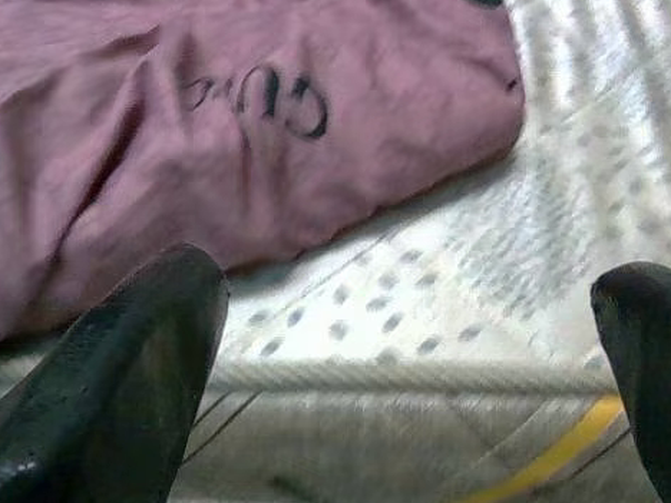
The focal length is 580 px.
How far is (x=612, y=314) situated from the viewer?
95mm

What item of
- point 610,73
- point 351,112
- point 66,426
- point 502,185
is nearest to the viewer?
point 66,426

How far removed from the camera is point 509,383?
0.220m

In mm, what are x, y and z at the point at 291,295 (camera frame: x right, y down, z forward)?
(-19, 19, 256)

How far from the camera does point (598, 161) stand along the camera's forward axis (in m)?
0.289

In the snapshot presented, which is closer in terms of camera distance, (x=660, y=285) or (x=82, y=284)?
(x=660, y=285)

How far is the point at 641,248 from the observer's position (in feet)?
0.827

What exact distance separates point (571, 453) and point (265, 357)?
124 mm

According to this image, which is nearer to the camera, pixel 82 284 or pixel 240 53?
pixel 82 284

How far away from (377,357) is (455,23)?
7.98 inches

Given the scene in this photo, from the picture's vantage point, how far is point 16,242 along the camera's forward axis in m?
0.219

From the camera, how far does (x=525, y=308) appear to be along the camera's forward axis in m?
0.240

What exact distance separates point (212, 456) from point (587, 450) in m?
0.147

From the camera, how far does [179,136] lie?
0.770 feet

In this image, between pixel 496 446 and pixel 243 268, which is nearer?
pixel 496 446

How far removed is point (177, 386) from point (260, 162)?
17.0 centimetres

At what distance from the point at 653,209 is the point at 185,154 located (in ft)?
0.694

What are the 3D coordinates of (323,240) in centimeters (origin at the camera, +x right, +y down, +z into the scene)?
(-0.5, -0.5, 26.3)

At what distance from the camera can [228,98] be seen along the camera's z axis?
0.815 feet

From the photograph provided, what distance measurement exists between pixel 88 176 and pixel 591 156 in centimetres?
23.6

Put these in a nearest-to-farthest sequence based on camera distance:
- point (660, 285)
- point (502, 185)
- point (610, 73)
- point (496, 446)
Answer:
1. point (660, 285)
2. point (496, 446)
3. point (502, 185)
4. point (610, 73)

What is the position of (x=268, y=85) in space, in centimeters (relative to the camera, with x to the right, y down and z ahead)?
(-2.8, -7.0, 24.6)

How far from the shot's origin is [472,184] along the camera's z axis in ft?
0.945
